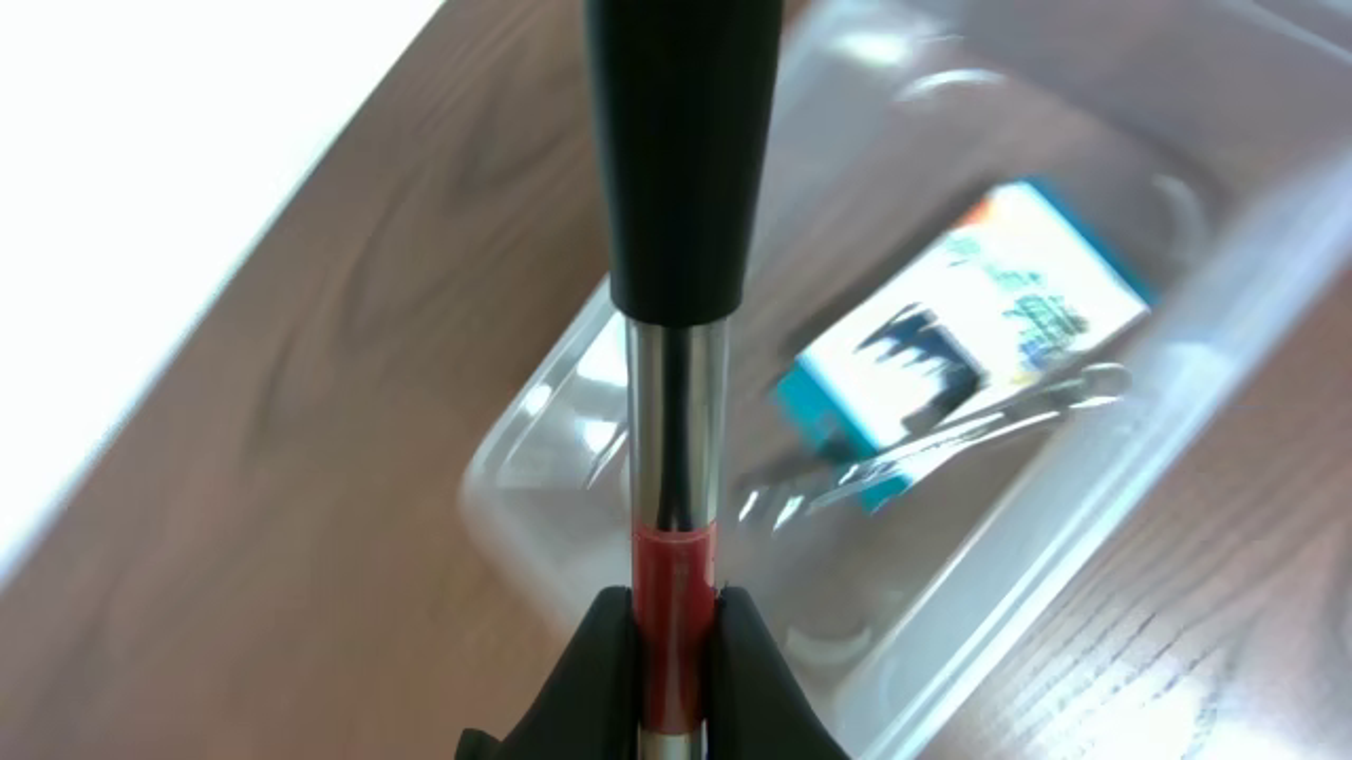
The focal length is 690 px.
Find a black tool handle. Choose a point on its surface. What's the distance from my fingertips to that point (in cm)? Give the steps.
Where the fingertips would meet: at (673, 624), depth ≈ 9.5 cm
Black tool handle: at (683, 51), depth ≈ 5.5 cm
Ahead = object depth − fingertip depth = 5.5 − 9.5 = -4.0 cm
Right of the fingertips ≈ 0.1 cm
Down from the fingertips ≈ -6.0 cm
Straight-line distance = √(ahead² + right² + down²) = √((-4.0)² + 0.1² + (-6.0)²) = 7.2 cm
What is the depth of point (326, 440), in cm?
41.4
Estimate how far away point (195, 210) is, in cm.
40.3
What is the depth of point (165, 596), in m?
0.43
